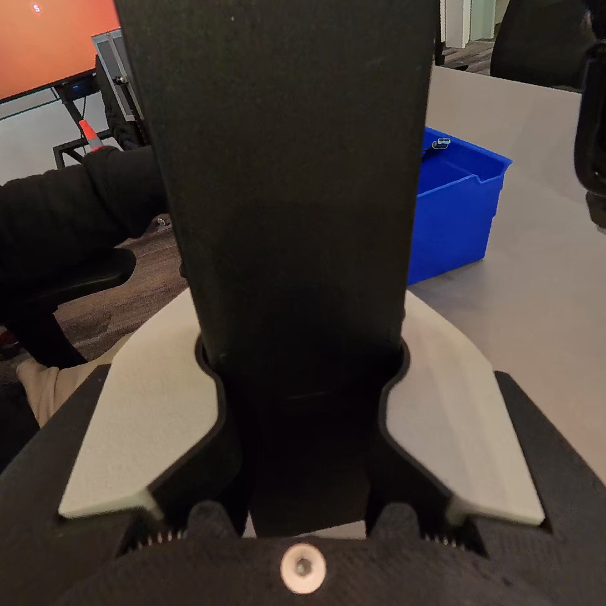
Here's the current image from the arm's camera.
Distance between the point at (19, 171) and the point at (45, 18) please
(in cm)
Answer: roughly 151.7 cm
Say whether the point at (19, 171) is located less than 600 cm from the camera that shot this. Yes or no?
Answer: yes
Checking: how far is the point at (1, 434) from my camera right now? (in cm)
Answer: roughly 28.2 cm
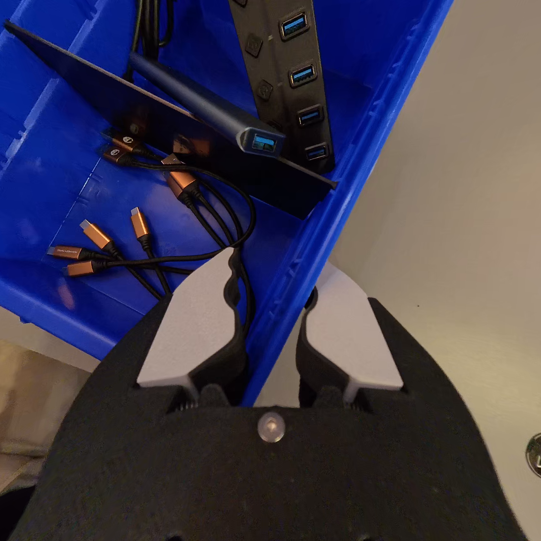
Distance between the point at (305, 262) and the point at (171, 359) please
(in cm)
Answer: roughly 6.4 cm
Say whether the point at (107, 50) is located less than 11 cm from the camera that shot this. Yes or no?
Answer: no
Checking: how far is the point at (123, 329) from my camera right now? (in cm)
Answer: roughly 15.3 cm
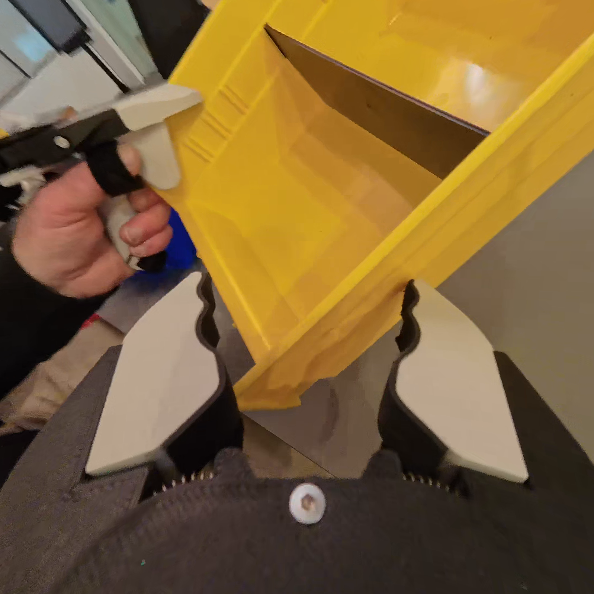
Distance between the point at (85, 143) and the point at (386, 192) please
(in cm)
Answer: roughly 19.4 cm
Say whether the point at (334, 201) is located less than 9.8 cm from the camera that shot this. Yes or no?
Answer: no
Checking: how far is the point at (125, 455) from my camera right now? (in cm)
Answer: roughly 6.0 cm
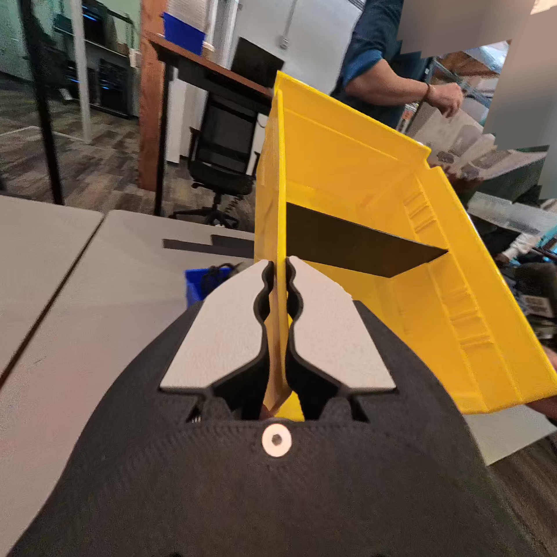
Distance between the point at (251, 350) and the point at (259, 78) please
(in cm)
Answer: roughly 205.0 cm
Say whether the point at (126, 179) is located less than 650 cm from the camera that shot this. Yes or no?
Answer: yes
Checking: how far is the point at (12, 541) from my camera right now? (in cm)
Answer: roughly 19.0 cm
